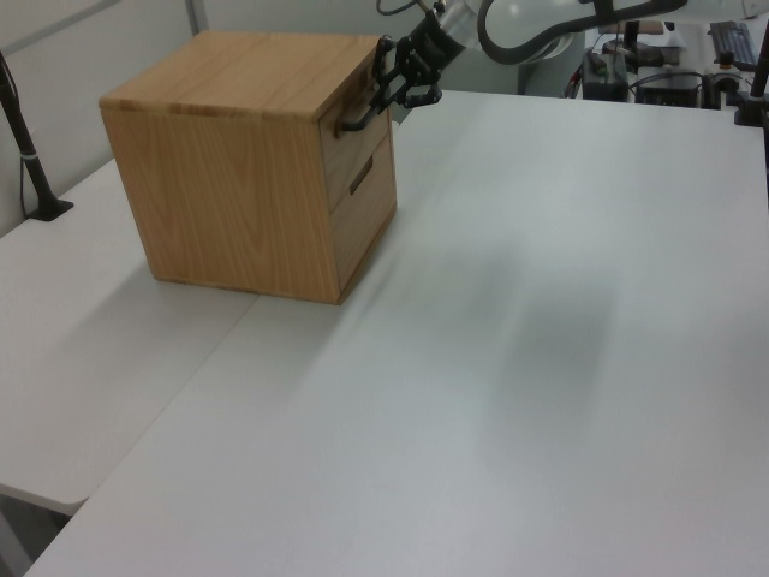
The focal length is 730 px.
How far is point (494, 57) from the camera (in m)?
0.96
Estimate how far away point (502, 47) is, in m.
0.93
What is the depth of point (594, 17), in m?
0.89
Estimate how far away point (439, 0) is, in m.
1.05
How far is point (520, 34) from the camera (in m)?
0.92
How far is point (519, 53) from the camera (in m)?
0.94
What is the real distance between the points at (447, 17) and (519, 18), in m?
0.16
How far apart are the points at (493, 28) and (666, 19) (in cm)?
20.8
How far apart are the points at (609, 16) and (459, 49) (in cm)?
26.3
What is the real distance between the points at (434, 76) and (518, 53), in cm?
21.5
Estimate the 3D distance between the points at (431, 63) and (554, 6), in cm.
23.8
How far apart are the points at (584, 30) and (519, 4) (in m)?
0.09
